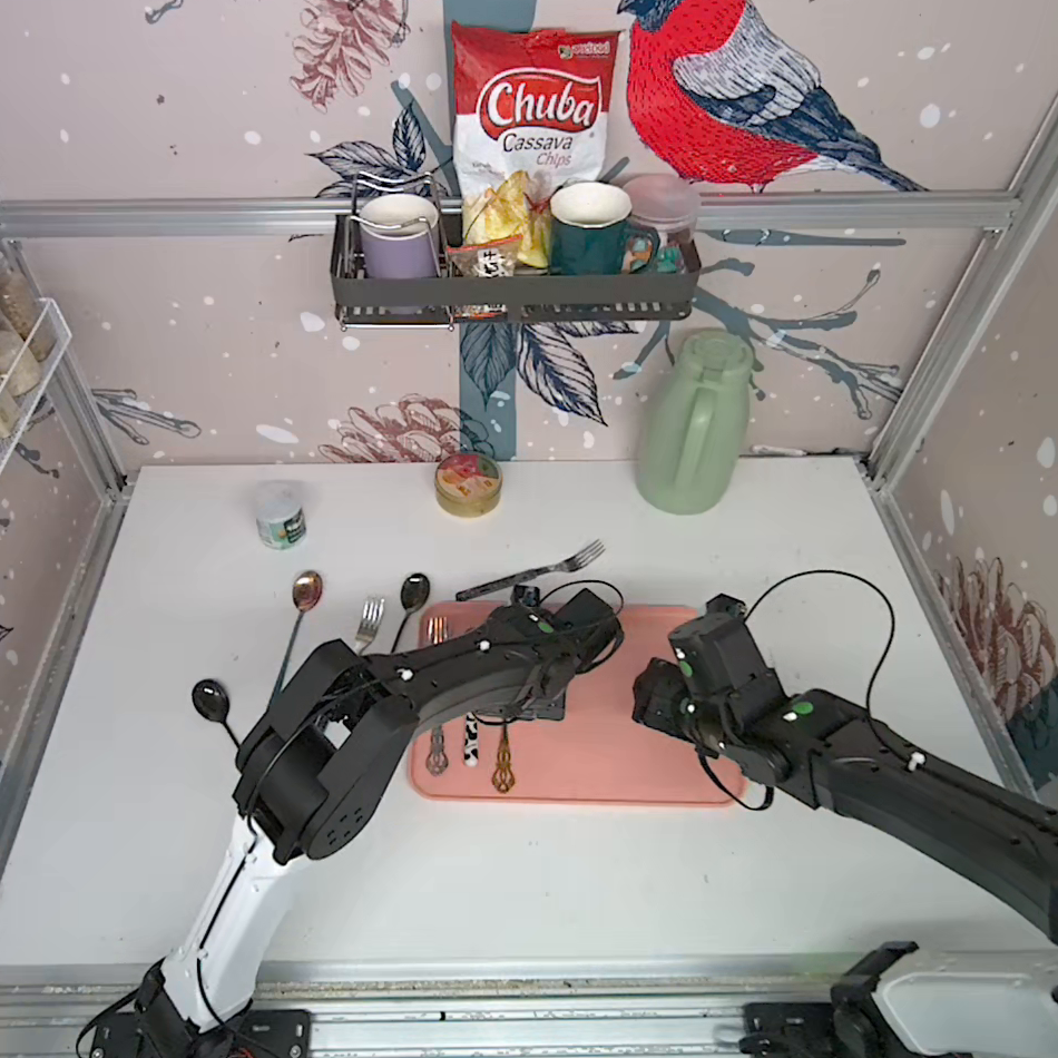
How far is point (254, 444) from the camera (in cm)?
124.0
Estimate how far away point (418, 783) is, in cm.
91.3
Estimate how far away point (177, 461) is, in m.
1.256
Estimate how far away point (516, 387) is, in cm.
120.0
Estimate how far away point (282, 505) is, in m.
1.118
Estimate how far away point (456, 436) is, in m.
1.249
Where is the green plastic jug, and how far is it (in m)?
(688, 448), 1.031 m
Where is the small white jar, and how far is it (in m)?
(278, 507), 1.111 m
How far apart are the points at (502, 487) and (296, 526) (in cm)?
30.6
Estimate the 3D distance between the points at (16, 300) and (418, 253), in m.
0.431
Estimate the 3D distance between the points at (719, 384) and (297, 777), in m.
0.724
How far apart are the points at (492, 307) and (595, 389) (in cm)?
37.0
